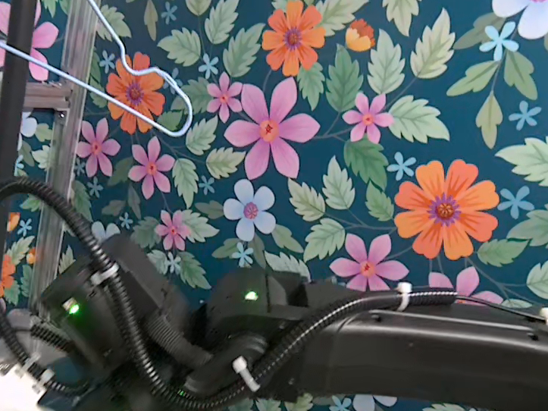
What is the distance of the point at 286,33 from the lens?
0.724 metres

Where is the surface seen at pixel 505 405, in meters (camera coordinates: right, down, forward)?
(0.134, 0.112, 0.314)

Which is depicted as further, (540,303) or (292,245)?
(292,245)

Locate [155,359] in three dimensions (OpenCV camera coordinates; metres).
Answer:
(-0.077, 0.092, 0.309)

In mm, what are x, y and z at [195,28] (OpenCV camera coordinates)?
(-124, -242, 774)

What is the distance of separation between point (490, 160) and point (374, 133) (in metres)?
0.138

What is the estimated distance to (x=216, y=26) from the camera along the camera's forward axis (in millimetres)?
760

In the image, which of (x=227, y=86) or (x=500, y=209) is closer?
(x=500, y=209)

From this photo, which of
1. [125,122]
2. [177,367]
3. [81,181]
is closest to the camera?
[177,367]

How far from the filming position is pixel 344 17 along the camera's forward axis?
0.691 m

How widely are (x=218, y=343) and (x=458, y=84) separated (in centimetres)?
47.3

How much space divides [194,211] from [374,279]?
0.985 feet

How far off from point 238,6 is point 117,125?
0.913 feet

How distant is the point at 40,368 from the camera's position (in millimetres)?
312

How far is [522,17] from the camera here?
61.9 cm

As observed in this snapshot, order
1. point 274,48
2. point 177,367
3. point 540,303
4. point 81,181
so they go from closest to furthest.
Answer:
point 177,367 → point 540,303 → point 274,48 → point 81,181

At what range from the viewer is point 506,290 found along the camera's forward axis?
665 mm

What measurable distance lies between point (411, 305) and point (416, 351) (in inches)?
1.21

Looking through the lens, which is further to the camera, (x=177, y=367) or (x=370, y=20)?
(x=370, y=20)

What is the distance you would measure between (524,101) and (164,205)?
524 millimetres

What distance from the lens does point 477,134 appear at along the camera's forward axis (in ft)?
2.141

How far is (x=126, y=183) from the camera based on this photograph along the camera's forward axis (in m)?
0.871

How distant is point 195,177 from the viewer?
0.815 m
